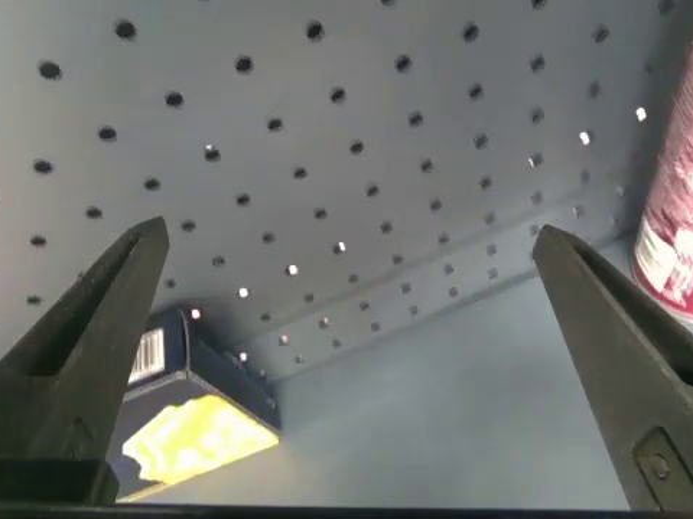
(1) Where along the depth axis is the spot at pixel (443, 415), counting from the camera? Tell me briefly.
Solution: Approximately 0.265 m.
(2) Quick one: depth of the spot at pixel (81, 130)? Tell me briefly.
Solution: Approximately 0.149 m.
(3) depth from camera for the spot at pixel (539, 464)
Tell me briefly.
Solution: Maybe 0.240 m.
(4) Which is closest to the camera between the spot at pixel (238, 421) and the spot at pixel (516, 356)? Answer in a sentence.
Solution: That would be the spot at pixel (238, 421).
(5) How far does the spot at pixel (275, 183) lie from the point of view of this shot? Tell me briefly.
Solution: 0.190 m or so.
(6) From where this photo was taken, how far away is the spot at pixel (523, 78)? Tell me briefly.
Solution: About 0.194 m from the camera.
